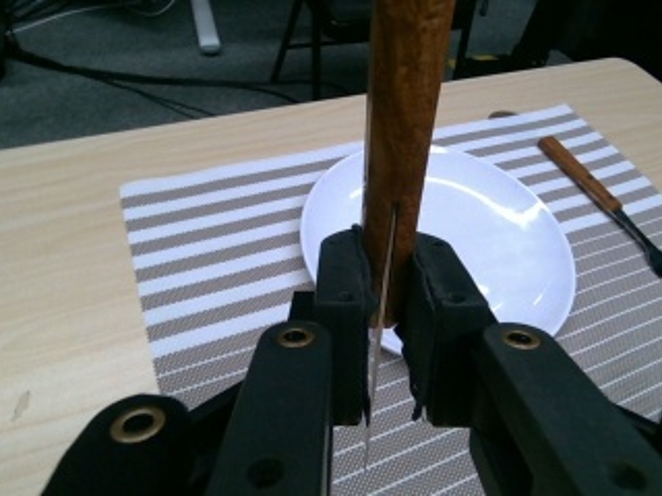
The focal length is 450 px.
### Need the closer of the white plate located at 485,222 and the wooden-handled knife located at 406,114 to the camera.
The wooden-handled knife is closest.

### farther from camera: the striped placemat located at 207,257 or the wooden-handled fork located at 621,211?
I think the wooden-handled fork.

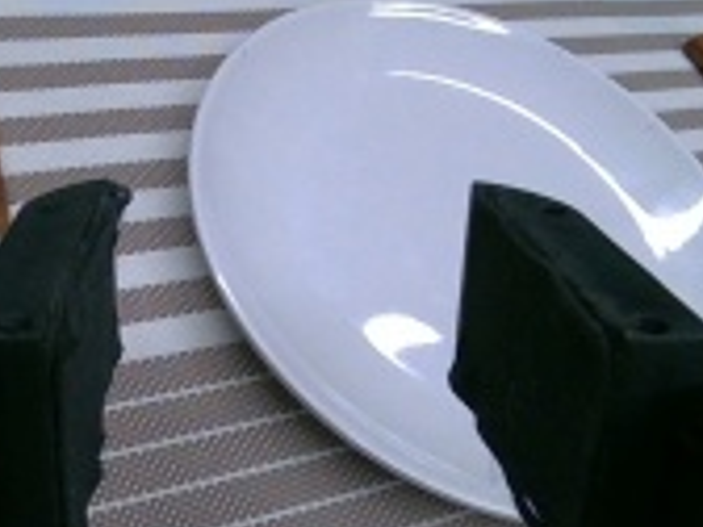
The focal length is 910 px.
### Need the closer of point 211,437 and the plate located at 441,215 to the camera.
Point 211,437 is closest.

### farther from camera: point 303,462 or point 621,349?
I think point 303,462.

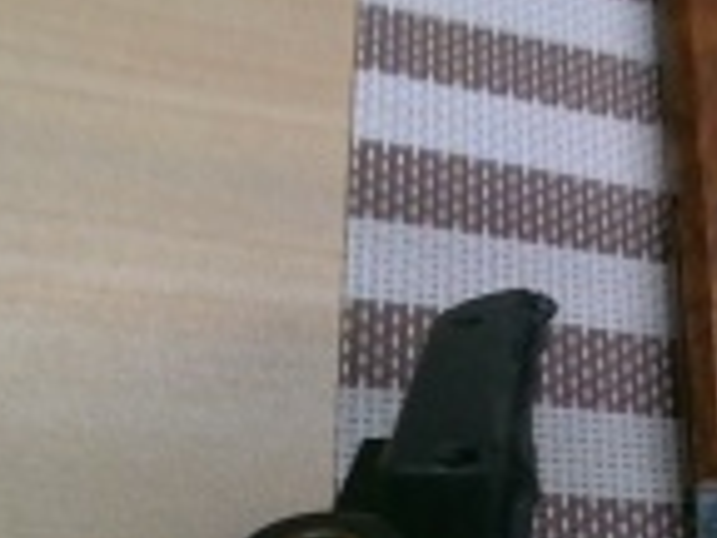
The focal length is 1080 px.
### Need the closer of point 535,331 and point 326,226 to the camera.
Point 535,331 is closest.

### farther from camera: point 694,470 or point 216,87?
I think point 216,87.

